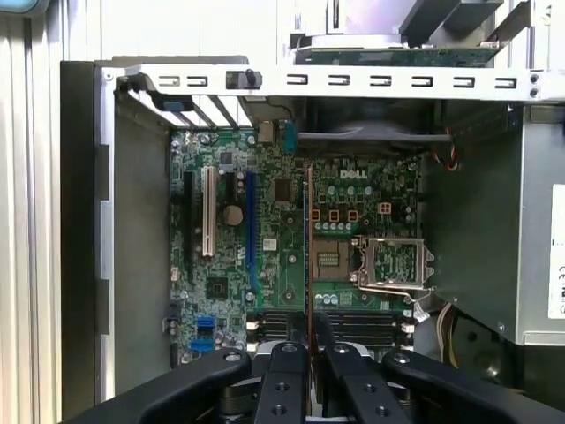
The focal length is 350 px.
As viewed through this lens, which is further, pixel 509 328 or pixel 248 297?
pixel 248 297

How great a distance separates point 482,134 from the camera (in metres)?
0.238

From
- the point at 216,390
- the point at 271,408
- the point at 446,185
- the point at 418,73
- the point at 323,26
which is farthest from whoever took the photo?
the point at 323,26

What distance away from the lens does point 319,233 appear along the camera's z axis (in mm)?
345

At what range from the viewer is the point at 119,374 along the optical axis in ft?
0.845

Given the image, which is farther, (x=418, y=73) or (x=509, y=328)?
(x=509, y=328)

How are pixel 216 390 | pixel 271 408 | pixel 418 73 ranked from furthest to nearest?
pixel 418 73 > pixel 216 390 > pixel 271 408

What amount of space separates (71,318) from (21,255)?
22.7cm

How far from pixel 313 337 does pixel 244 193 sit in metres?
0.225

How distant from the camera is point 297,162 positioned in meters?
0.343

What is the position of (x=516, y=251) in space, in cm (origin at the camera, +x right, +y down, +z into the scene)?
(13.7, 2.1, 20.4)

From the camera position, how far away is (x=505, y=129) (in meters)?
0.213

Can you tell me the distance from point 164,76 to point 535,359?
0.389 meters

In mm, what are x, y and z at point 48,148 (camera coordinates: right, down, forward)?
(-243, -69, 357)

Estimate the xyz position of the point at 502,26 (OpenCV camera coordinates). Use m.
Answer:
(0.166, -0.143, 0.261)

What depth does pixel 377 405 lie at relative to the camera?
80 mm

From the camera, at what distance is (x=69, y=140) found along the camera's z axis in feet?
0.624

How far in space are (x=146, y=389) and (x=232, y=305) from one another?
265 mm

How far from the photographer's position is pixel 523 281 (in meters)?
0.202

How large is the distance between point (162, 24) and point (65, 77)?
202 millimetres

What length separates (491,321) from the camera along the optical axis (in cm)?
22.8

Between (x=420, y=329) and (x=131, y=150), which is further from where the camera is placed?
(x=420, y=329)

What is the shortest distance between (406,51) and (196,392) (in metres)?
0.279
